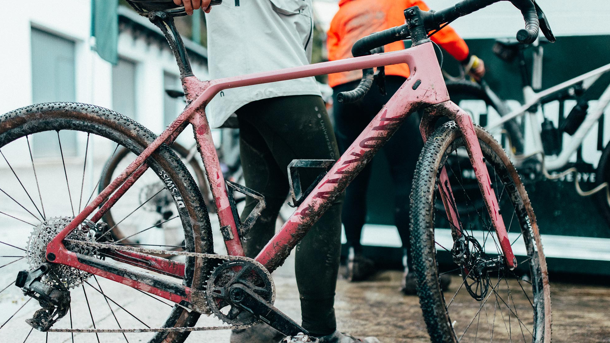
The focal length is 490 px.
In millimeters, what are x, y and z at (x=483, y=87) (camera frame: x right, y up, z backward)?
(1174, 555, -3180)

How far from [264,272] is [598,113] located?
2.48 meters

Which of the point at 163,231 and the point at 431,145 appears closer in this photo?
the point at 431,145

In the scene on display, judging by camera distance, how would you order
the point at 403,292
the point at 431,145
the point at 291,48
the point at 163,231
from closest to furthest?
the point at 431,145, the point at 291,48, the point at 403,292, the point at 163,231

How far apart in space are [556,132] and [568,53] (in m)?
0.52

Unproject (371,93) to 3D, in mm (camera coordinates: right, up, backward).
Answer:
(363, 429, -2665)

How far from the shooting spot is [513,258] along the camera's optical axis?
1551mm

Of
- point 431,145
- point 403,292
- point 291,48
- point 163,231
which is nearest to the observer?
point 431,145

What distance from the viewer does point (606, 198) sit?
287 centimetres

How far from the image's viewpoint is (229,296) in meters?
1.52

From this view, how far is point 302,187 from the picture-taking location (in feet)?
5.77

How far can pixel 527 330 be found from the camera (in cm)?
217

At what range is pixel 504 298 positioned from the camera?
8.74ft

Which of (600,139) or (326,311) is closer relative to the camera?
(326,311)

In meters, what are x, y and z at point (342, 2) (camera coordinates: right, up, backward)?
(0.22, 1.00, -2.89)

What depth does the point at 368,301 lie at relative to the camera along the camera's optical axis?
2.66 meters

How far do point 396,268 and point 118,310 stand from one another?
1.82 m

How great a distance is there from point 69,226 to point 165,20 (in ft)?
2.34

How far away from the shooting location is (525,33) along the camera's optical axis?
133 cm

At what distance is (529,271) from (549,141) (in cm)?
172

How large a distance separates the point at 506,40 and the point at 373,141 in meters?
2.02

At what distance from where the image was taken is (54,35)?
10623 millimetres

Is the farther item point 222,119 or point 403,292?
point 403,292
